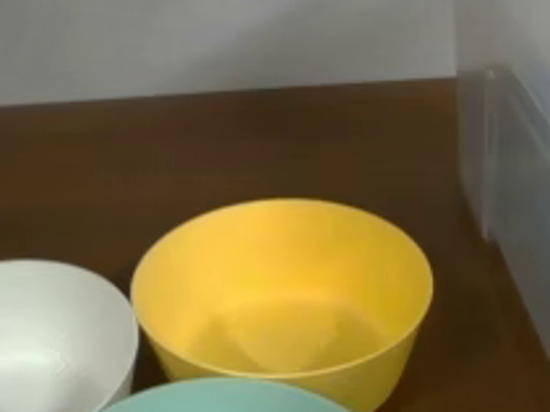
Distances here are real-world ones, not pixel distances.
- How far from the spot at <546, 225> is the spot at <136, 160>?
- 28.5 cm
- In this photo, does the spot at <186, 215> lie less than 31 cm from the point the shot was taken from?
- no
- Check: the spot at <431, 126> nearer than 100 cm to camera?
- yes
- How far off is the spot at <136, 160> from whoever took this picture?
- 53.5 cm
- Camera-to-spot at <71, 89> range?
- 61.6 cm
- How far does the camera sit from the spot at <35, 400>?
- 35.0 cm
